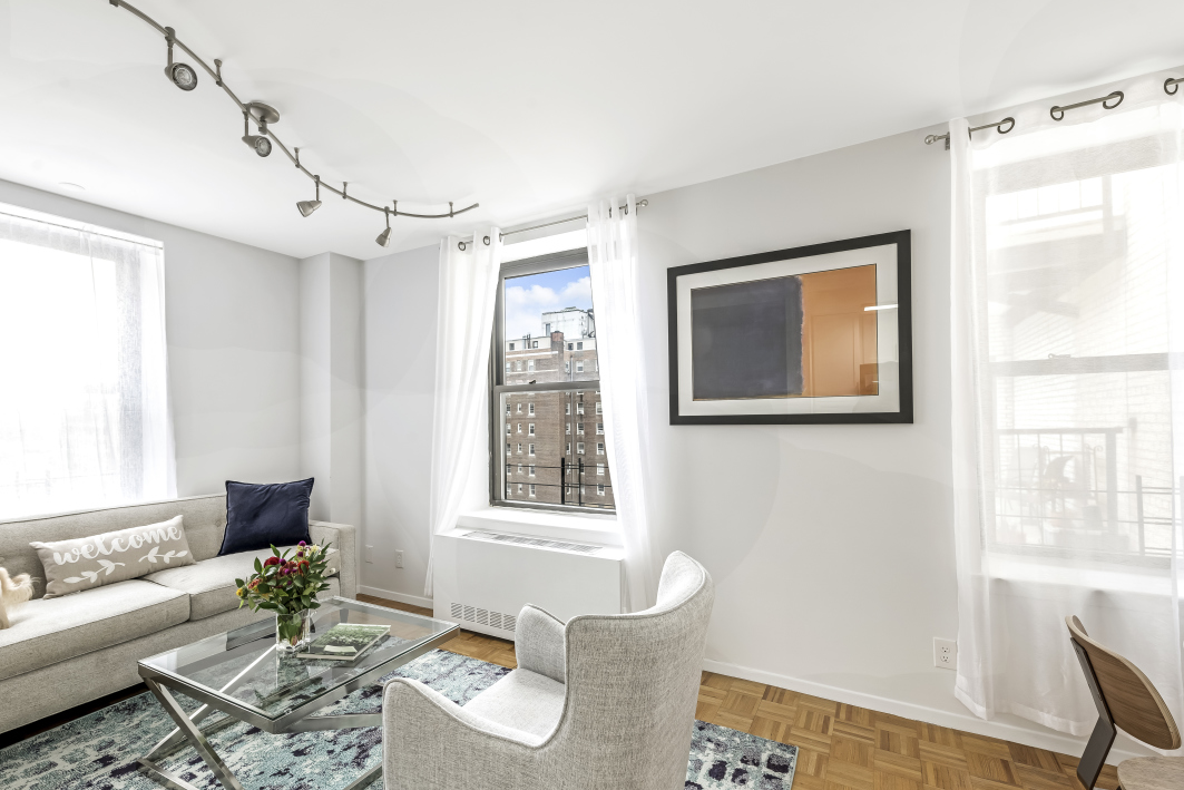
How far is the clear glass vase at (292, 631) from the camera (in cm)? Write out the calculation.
Edge pixels: (294, 612), (294, 653)
Real span ≈ 15.2 cm
Apparent span = 653 - 612 = 41 px
Focal length ≈ 580 px
Depth = focal length * real span / apparent span = 580 * 15.2 / 41 = 215.0 cm
